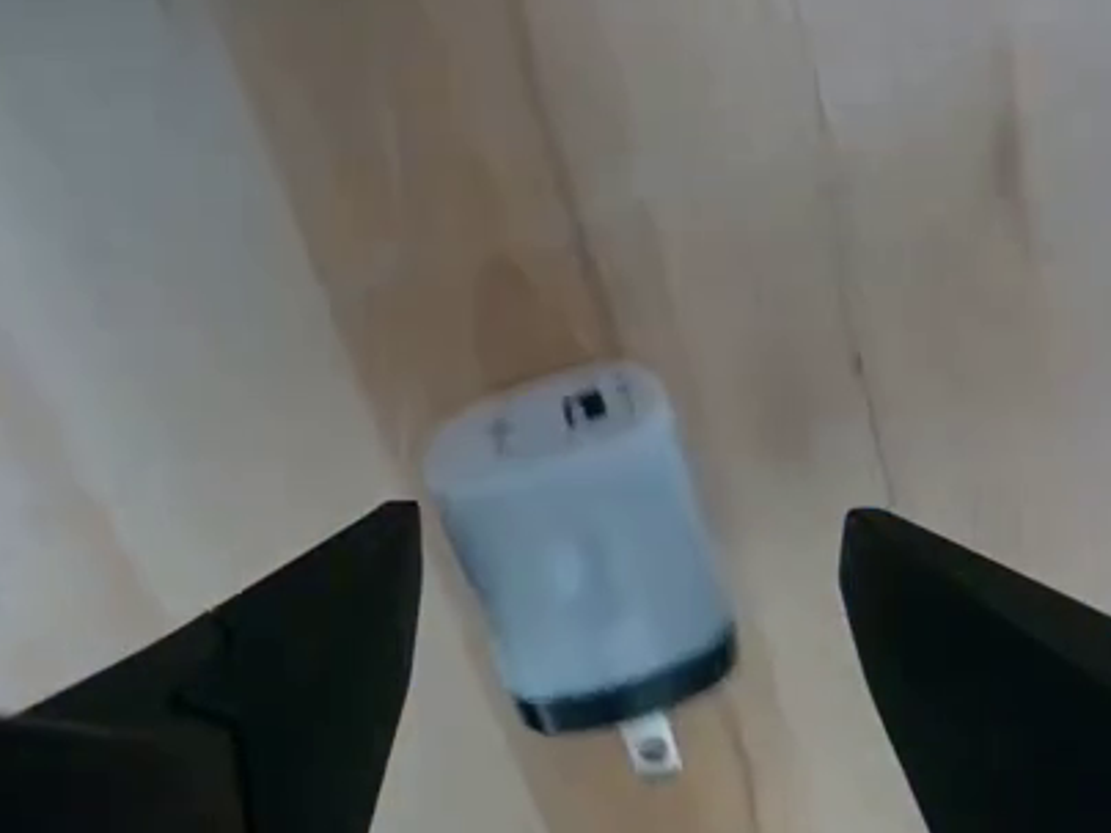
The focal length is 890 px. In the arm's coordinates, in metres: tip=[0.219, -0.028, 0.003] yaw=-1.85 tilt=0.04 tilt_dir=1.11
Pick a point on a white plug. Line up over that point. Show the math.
White plug: pixel (578, 553)
Spot straight below the gripper: (636, 539)
Error right in the image ≈ -0.007 m
Error up in the image ≈ 0.005 m
Image right, in the arm's axes = (cos(yaw), sin(yaw)) = (cos(-1.85), sin(-1.85)) = (-0.276, -0.961)
Image up, in the arm's axes = (-sin(yaw), cos(yaw)) = (0.961, -0.276)
Move = error right × image right + error up × image up = -0.007 × (-0.276, -0.961) + 0.005 × (0.961, -0.276) = (0.007, 0.005) m
Goal = tip + move = (0.219, -0.028) + (0.007, 0.005) = (0.226, -0.023) m
Distance to move = √(0.007² + 0.005²) = 0.009 m
Lined up to begin with (within 0.02 m)? 0.009 < 0.02, so yes
